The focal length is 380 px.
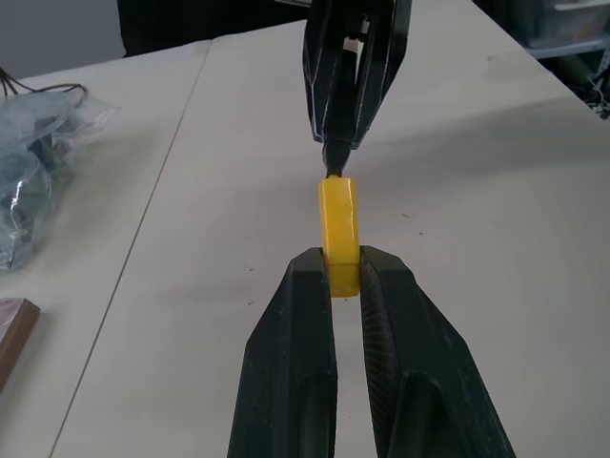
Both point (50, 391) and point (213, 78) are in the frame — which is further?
point (213, 78)

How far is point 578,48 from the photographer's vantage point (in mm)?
931

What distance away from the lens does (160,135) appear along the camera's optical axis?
16.15 inches

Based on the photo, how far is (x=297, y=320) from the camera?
0.068 metres

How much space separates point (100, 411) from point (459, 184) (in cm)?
27.4

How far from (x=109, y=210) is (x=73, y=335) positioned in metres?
0.126

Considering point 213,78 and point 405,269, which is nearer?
point 405,269

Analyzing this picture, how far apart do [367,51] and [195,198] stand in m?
0.225

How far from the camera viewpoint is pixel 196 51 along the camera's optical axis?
1.858ft

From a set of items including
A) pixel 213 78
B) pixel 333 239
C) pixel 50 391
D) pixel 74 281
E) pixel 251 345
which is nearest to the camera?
pixel 251 345

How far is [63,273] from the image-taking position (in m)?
0.291

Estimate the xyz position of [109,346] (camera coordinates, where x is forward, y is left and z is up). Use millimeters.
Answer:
(238, 125, -75)

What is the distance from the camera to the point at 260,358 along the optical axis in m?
0.064

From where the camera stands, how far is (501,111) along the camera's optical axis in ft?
1.084

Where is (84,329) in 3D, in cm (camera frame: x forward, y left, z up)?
(25.0, 14.8, -6.7)

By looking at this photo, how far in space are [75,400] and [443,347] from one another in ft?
0.766

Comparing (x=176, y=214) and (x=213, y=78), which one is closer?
(x=176, y=214)

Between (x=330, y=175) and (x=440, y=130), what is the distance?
0.742 feet

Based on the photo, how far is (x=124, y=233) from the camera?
312mm

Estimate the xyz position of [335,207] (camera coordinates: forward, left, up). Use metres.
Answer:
(0.104, -0.008, 0.006)

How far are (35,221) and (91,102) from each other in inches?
9.94

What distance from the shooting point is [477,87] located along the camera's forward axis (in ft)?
1.193

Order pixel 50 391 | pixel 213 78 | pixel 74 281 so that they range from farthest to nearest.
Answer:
pixel 213 78 → pixel 74 281 → pixel 50 391
